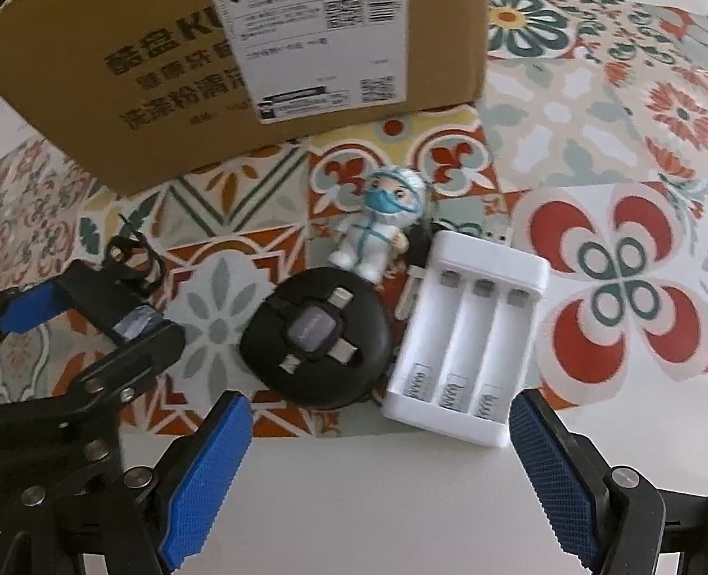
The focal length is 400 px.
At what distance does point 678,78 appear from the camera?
17.9 cm

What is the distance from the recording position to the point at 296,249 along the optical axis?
18.8cm

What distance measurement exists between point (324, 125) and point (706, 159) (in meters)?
0.223

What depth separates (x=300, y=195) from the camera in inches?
7.84

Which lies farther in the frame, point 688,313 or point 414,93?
point 414,93

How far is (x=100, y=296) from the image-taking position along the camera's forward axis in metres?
0.147

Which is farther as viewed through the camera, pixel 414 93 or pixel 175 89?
pixel 414 93

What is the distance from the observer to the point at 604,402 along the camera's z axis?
0.442ft

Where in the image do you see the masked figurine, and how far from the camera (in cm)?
(381, 225), 16.2 cm

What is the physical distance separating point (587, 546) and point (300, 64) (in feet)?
0.644

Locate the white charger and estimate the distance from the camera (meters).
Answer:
[466, 336], 0.145 meters

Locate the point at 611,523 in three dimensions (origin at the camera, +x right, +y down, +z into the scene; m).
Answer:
(0.050, 0.047, 0.058)

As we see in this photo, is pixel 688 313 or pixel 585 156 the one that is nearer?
pixel 688 313

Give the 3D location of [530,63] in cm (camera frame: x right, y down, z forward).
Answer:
(10.6, -13.9, 20.3)

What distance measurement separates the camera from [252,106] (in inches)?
7.11

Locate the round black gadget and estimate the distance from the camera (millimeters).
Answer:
(318, 346), 140 millimeters

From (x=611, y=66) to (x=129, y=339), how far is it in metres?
0.302

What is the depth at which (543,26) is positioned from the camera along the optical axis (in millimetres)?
214

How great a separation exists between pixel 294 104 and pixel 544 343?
16.0 cm

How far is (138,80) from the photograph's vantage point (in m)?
0.149
